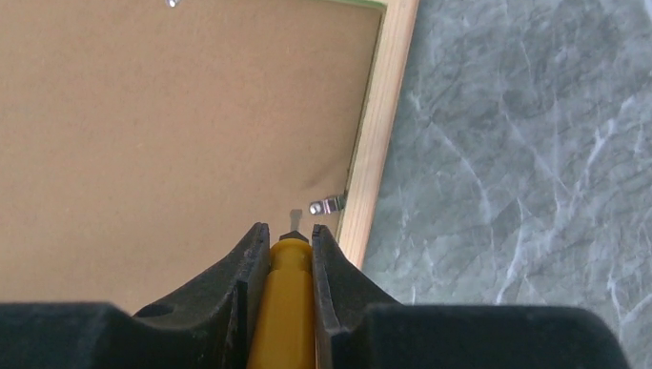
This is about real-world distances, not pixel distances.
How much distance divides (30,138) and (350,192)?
0.183 meters

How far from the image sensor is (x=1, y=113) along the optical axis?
0.224m

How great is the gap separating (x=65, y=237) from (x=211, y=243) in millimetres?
86

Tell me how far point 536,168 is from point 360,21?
12.5cm

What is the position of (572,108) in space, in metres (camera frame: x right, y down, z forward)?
(0.134, -0.042, 0.229)

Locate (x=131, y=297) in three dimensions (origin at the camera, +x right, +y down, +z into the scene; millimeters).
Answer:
(-114, 66, 236)

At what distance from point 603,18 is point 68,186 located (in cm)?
30.8

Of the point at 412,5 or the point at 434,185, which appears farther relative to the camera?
the point at 434,185

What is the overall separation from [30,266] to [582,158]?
32.1cm

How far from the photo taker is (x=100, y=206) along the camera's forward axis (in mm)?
229

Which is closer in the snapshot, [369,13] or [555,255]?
[369,13]

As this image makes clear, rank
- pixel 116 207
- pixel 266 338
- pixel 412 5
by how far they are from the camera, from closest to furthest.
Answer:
pixel 266 338 < pixel 412 5 < pixel 116 207

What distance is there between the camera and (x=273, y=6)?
0.217 metres

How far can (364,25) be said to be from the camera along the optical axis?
21.8cm

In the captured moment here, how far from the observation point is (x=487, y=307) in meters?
0.035

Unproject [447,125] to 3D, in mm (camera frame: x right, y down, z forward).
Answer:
(67, -33, 231)

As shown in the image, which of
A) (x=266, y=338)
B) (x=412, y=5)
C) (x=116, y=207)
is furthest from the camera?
(x=116, y=207)

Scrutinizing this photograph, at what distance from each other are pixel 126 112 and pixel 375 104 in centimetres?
13.6

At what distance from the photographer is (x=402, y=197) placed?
0.236 meters

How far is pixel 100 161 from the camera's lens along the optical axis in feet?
0.743

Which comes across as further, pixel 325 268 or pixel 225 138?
pixel 225 138

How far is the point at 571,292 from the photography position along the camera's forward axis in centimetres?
24.1

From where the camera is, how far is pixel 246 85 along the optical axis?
8.74 inches
